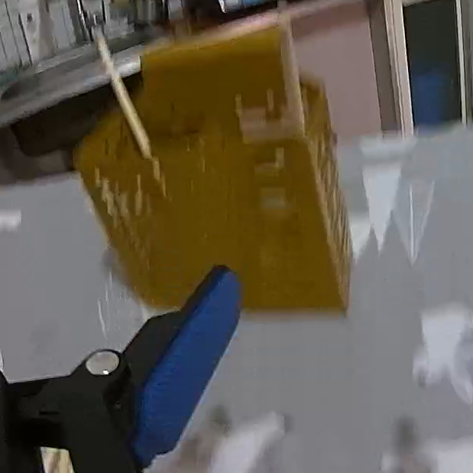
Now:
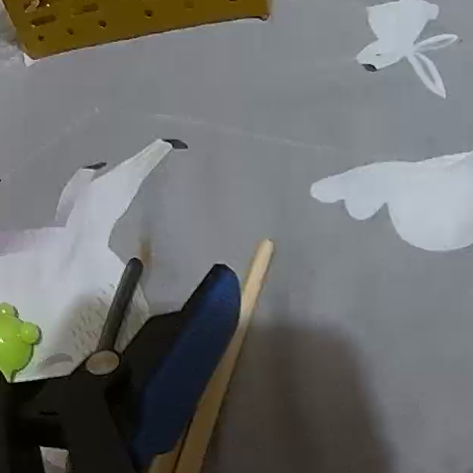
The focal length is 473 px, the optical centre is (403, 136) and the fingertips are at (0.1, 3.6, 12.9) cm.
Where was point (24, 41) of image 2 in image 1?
[137, 287]
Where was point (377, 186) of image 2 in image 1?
[423, 464]
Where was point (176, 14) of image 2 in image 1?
[269, 298]
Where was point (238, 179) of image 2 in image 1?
[331, 453]
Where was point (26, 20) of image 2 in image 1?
[140, 275]
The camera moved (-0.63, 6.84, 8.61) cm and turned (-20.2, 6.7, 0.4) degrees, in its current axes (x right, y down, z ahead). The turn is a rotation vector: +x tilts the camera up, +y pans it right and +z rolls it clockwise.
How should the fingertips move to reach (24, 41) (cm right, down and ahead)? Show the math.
In image 1: (137, 287)
Lens distortion: too large to triangulate
Estimated depth ≈ 19.7 cm
Right of the camera ≈ -21.3 cm
Down from the camera ≈ -5.3 cm
Offset = (right, down, depth) - fingertips = (-21.3, -5.3, 19.7) - (0.1, 3.6, 12.9) = (-21.4, -8.9, 6.8) cm
Between the fingers? no
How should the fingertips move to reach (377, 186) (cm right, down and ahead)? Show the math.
In image 1: (423, 464)
Lens distortion: too large to triangulate
Estimated depth ≈ 14.7 cm
Right of the camera = (x - centre x) * depth / focal length = (377 - 403) * 14.7 / 473 = -0.8 cm
Down from the camera = (y - centre y) * depth / focal length = (186 - 136) * 14.7 / 473 = 1.6 cm
Offset = (right, down, depth) - fingertips = (-0.8, 1.6, 14.7) - (0.1, 3.6, 12.9) = (-0.9, -2.0, 1.8) cm
Between the fingers? no
